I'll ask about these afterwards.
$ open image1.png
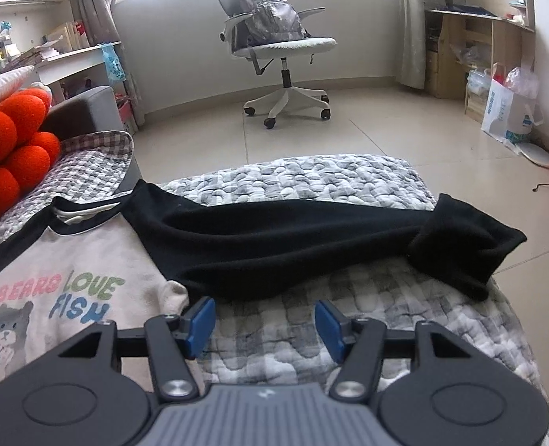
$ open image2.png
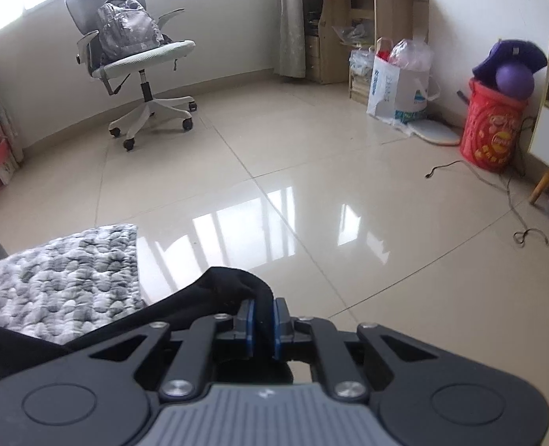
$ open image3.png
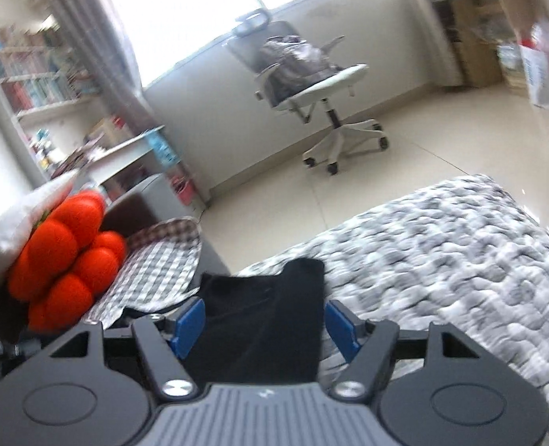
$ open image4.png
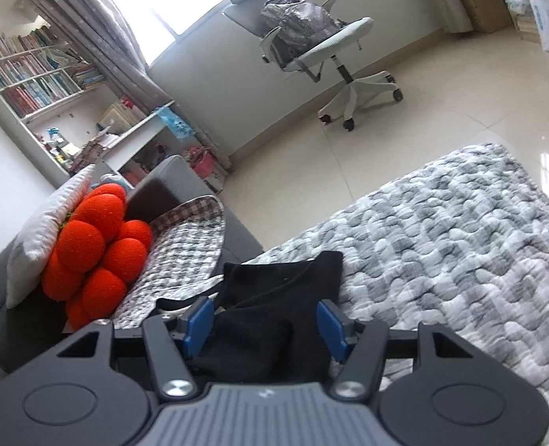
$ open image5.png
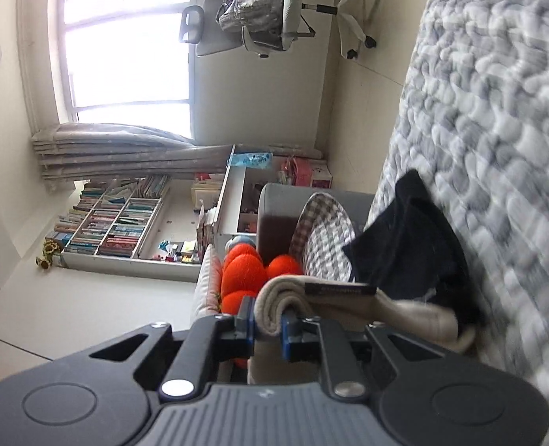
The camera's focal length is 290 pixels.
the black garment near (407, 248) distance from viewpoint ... 213 millimeters
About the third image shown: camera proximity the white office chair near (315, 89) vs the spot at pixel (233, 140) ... The white office chair near (315, 89)
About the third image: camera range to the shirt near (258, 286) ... 265 millimeters
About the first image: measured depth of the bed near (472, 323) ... 158 millimeters
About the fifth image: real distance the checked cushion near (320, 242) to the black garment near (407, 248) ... 535 millimeters
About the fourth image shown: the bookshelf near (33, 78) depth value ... 1144 millimeters
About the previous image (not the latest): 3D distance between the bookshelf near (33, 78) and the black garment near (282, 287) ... 1927 millimeters
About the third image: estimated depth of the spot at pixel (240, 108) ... 1983 millimeters
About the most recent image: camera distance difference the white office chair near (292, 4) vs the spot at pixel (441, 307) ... 921 millimeters
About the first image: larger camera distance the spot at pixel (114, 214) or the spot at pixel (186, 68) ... The spot at pixel (186, 68)
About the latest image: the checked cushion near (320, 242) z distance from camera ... 746 millimeters
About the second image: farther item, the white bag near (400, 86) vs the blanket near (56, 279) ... The white bag
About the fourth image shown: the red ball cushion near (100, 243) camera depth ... 603 millimeters
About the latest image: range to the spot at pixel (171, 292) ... 1534 millimeters
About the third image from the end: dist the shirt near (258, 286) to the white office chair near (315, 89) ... 1283 millimeters
